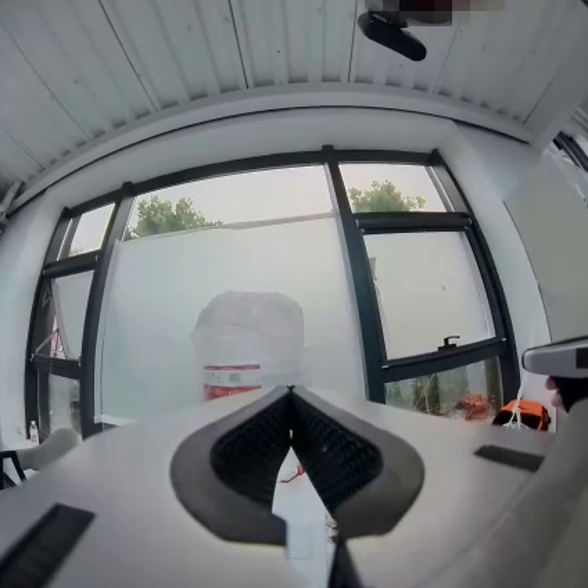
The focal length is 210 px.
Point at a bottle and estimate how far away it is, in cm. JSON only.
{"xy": [250, 343], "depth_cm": 41.1}
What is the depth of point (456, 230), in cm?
114.1
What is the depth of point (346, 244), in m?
1.12
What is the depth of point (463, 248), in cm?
111.0
